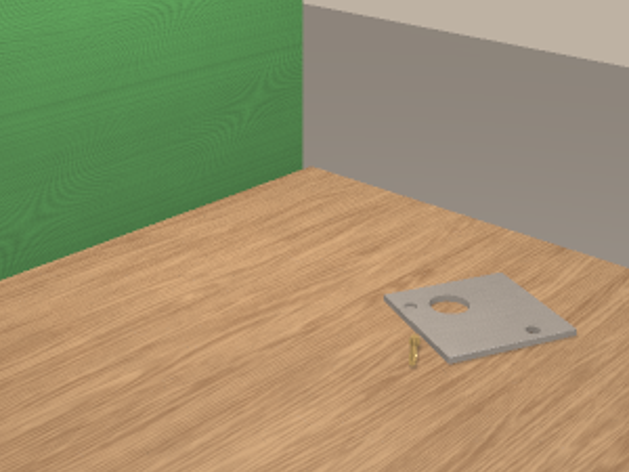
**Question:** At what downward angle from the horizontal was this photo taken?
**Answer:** 24°

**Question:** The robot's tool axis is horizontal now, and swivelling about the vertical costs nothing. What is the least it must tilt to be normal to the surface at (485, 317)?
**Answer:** 90°

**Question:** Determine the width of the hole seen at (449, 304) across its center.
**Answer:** 47 mm

